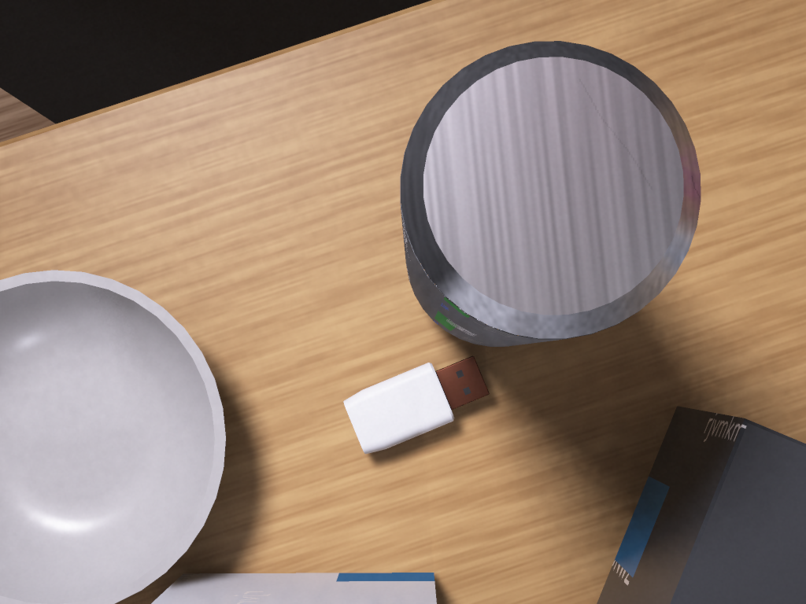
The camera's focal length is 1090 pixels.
- The bowl near 99,440 closer than 410 millimeters to the lens? Yes or no?
- yes
- the plug near 412,403 or the point at 472,136 nearer to camera
- the point at 472,136
- What's the camera depth reading for the can near 545,195? A rough figure will do.
- approximately 188 millimeters
